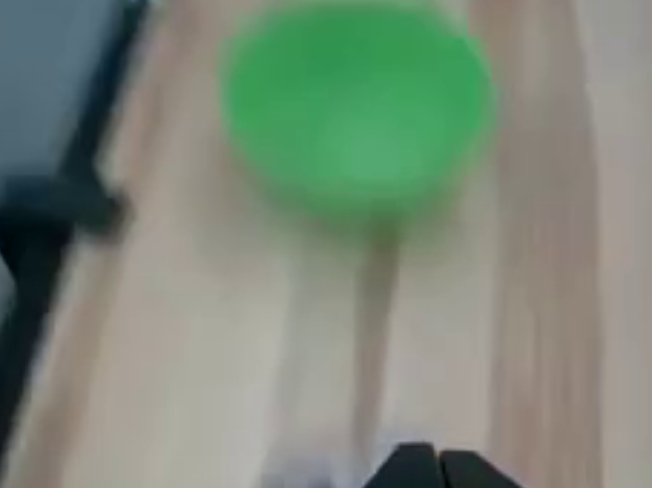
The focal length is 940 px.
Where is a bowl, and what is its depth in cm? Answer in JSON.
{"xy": [354, 96], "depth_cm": 45.2}
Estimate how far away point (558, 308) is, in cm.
40.5
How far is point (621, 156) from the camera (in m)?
0.45
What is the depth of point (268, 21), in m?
0.42
